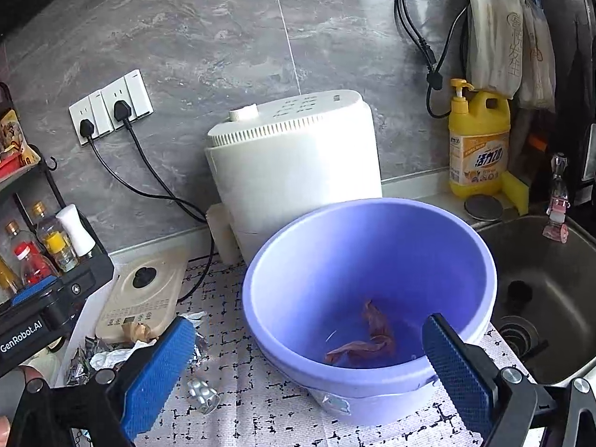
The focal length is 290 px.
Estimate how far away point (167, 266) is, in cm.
51.2
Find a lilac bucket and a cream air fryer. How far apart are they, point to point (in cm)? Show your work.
Lilac bucket: pixel (407, 256), depth ≈ 28.7 cm
Cream air fryer: pixel (284, 158), depth ≈ 27.5 cm
Difference across the image ≈ 15.9 cm
Depth difference = 28.7 − 27.5 = 1.2 cm
Straight-line distance = √(difference across the image² + depth difference²) = √(15.9² + 1.2²) = 15.9 cm
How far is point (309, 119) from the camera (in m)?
0.26
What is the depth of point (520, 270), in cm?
47.9
